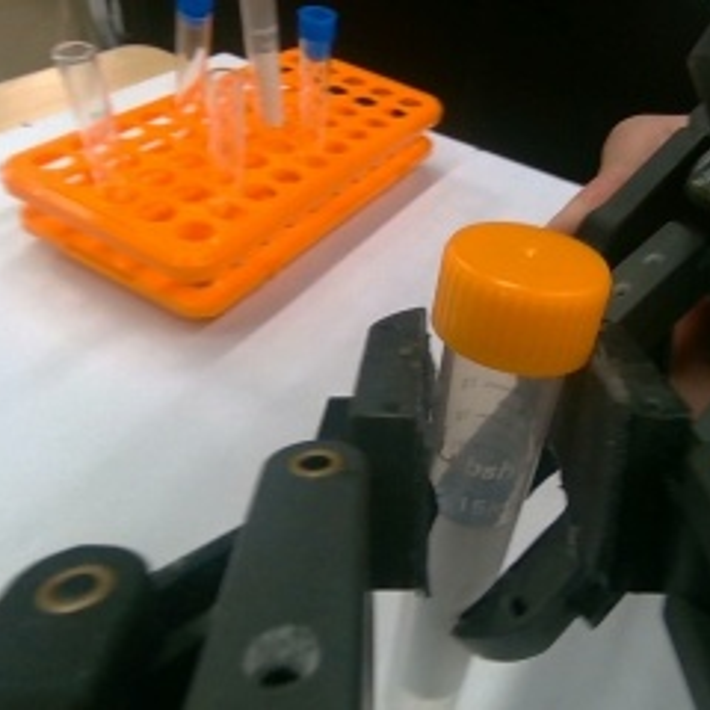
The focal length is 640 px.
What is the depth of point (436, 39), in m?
1.041
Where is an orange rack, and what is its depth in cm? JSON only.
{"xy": [184, 229], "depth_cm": 29.1}
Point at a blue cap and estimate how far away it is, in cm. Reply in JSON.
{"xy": [318, 39], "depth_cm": 29.2}
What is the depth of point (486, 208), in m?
0.433
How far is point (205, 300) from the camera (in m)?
0.298
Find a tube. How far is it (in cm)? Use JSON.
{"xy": [525, 276], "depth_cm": 7.7}
